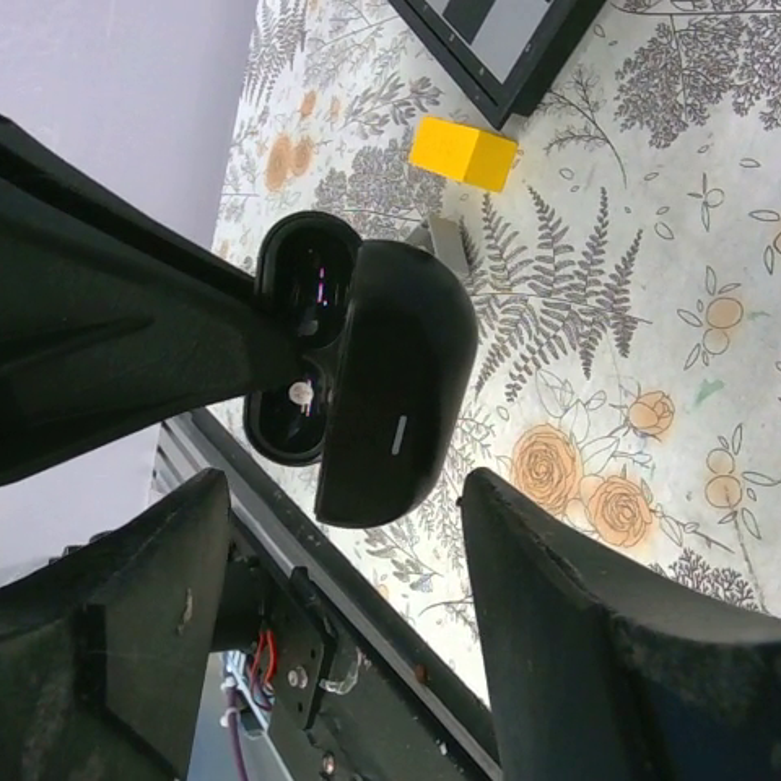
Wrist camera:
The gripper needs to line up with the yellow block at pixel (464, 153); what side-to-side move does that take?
Close to 0.054 m right.

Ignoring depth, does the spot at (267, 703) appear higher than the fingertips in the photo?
No.

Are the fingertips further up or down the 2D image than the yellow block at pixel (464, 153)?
The fingertips are further down in the 2D image.

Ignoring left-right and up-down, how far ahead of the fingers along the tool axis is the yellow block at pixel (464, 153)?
It's 0.214 m.

